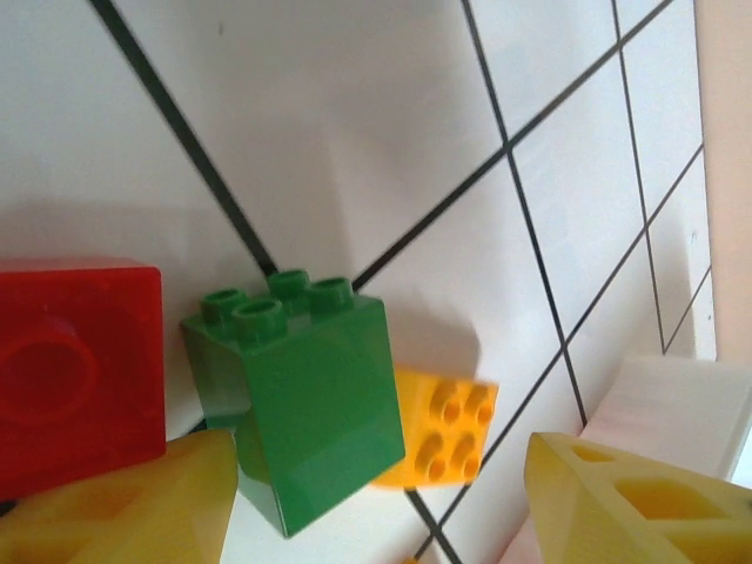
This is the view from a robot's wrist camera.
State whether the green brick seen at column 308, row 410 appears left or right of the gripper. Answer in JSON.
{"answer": "left"}

